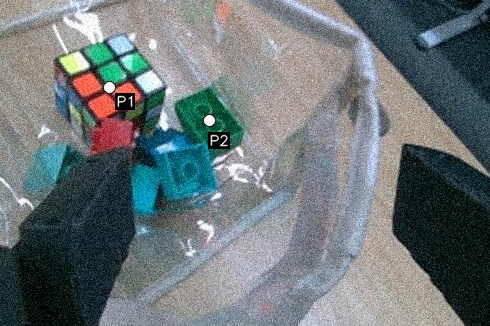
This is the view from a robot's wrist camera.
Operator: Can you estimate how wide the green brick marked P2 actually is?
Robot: Approximately 4 cm.
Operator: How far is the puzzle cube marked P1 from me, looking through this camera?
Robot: Approximately 26 cm.
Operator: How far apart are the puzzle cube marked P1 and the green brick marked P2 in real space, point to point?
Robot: Approximately 7 cm.
